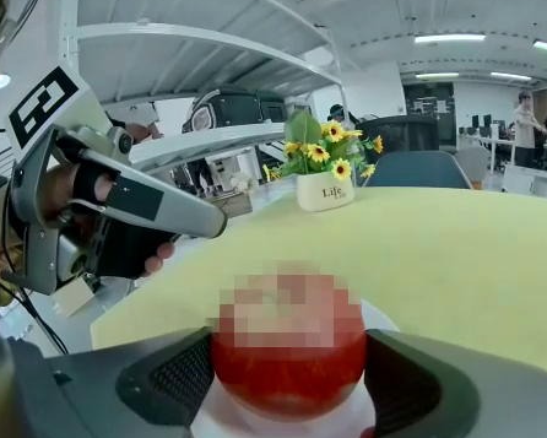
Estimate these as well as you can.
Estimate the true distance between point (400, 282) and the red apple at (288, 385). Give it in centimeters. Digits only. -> 15.5
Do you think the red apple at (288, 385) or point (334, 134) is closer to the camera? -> red apple at (288, 385)
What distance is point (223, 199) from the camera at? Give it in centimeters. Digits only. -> 82.3
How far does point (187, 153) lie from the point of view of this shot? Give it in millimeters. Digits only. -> 667
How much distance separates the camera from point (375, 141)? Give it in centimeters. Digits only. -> 34.3
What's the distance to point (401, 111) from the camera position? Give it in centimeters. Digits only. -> 413.4
